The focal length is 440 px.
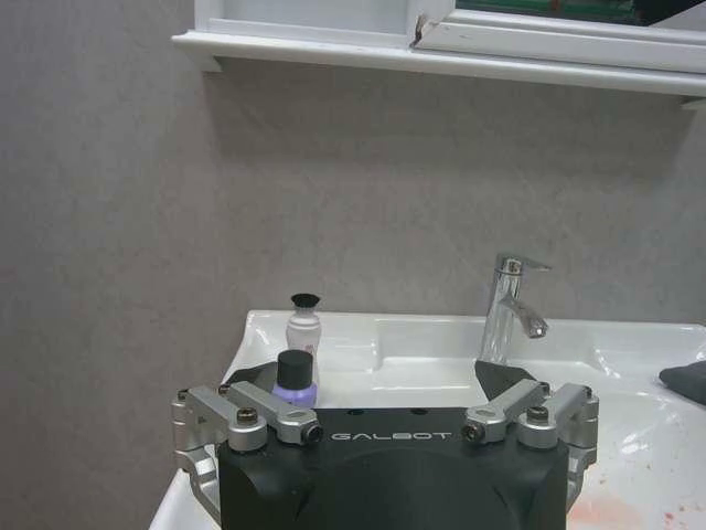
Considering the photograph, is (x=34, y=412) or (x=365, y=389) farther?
(x=34, y=412)

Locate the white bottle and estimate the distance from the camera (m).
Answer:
(303, 322), 0.513 m

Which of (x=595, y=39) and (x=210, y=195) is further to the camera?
(x=210, y=195)

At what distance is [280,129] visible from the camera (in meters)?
0.65

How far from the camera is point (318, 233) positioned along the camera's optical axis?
692 mm

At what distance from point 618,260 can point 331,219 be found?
499mm

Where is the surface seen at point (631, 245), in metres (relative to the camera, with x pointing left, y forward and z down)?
(-0.475, 0.744, -0.043)

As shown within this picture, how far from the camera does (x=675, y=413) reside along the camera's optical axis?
0.63 m

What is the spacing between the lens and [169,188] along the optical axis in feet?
2.14

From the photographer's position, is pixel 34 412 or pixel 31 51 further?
pixel 34 412

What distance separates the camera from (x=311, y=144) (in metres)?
0.66

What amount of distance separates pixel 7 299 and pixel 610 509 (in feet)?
2.81

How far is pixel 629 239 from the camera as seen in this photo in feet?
2.43

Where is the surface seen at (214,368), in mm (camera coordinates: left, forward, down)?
(234, 722, 162)

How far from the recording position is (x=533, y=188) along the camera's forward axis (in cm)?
70.8

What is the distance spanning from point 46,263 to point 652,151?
0.98 meters

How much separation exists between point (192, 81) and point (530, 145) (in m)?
0.52

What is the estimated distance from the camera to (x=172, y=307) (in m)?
0.69
